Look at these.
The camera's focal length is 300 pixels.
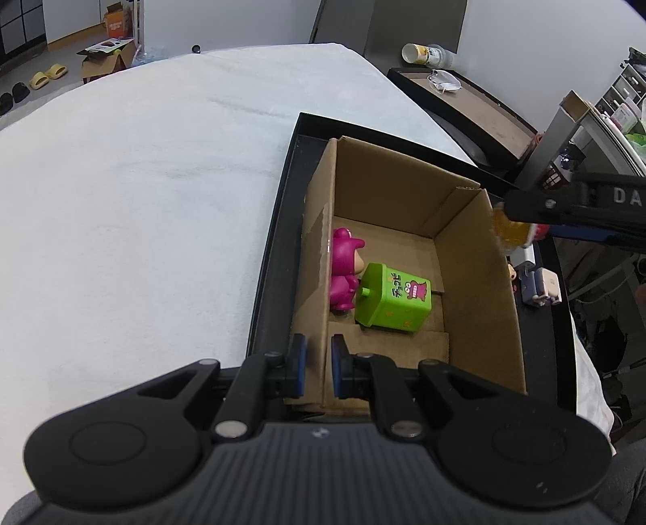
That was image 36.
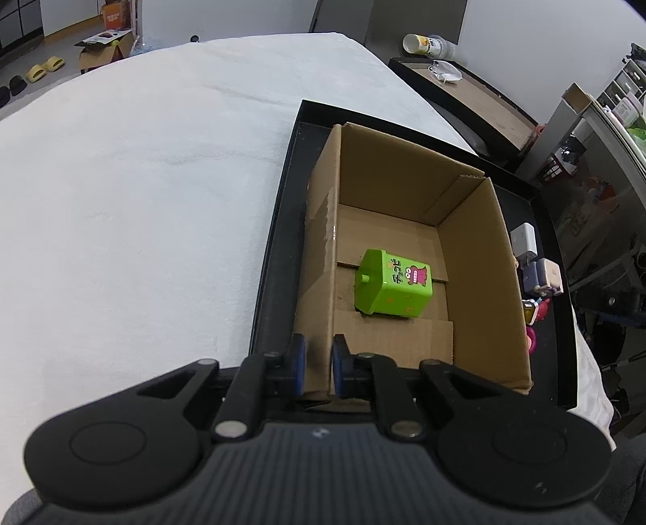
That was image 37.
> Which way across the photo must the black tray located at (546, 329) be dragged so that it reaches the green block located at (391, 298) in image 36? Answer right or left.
left
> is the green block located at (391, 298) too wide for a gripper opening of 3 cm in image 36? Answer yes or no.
yes
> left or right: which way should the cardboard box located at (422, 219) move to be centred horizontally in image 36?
left
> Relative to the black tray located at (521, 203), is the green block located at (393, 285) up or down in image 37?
down
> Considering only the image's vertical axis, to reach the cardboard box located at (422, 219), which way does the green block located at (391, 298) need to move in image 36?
up
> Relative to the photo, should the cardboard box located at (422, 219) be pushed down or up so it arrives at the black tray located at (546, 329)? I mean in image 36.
down
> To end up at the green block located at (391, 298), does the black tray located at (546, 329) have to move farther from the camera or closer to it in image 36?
closer
